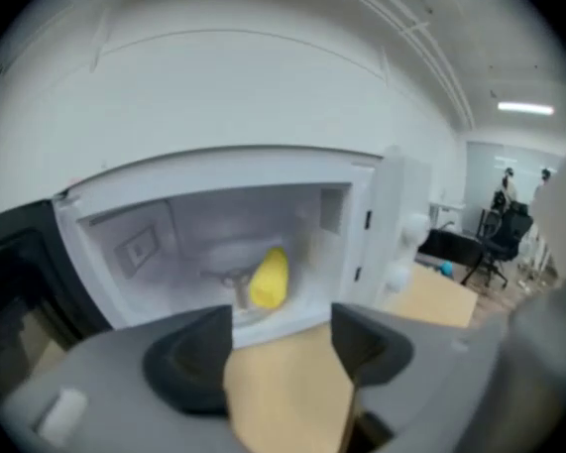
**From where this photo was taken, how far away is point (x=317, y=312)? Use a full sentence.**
The distance between the lens and point (x=317, y=312) is 0.20m.

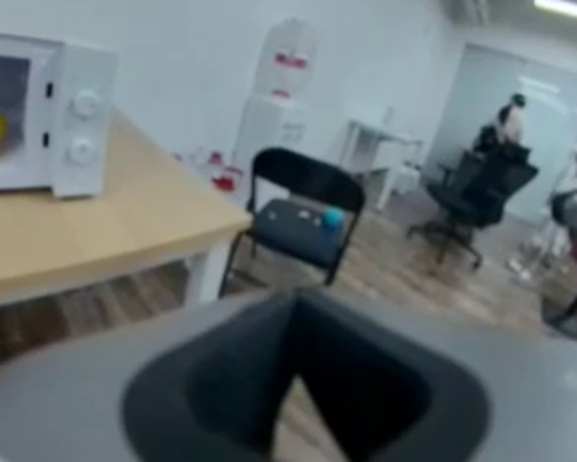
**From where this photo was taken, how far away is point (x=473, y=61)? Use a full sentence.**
The distance between the lens and point (x=473, y=61) is 3.86m.

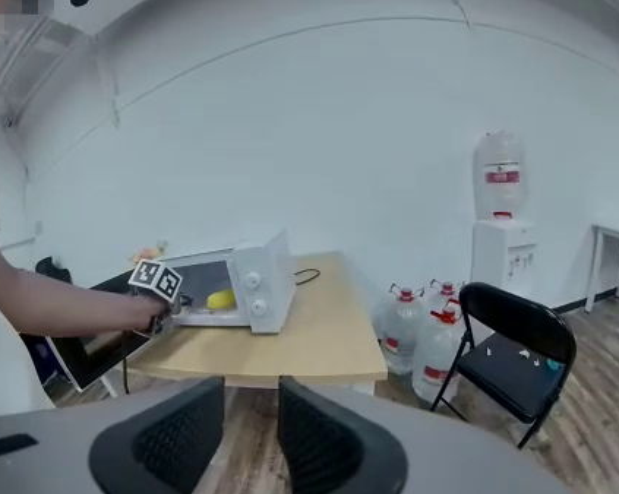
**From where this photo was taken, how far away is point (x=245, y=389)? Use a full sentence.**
The distance between the lens and point (x=245, y=389) is 1.21m.

